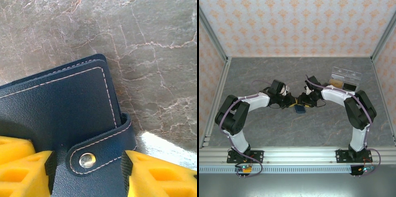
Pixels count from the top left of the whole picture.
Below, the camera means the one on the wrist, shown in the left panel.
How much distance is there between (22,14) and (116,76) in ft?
0.315

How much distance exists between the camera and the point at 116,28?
96 millimetres

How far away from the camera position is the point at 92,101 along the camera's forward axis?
87 mm

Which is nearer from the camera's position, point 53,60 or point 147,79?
point 147,79

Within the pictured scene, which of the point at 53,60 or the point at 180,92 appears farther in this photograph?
the point at 53,60

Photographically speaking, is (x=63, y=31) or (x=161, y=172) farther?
(x=63, y=31)

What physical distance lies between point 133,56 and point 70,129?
5.6cm

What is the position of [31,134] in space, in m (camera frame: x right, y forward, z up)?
(-0.037, 0.086, -0.020)

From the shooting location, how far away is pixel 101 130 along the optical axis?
90 mm

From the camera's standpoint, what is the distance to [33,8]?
12.0cm

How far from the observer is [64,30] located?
113 millimetres

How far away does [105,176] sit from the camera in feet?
0.319

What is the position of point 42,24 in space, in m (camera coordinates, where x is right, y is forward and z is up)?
(-0.043, 0.121, 0.058)

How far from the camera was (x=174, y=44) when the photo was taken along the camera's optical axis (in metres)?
0.085

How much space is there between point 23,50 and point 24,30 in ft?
0.059

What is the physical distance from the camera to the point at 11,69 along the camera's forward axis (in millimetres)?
157

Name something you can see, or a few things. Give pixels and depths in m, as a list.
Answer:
- card holder (54,106): 0.084 m

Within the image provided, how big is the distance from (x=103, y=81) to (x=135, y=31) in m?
0.035
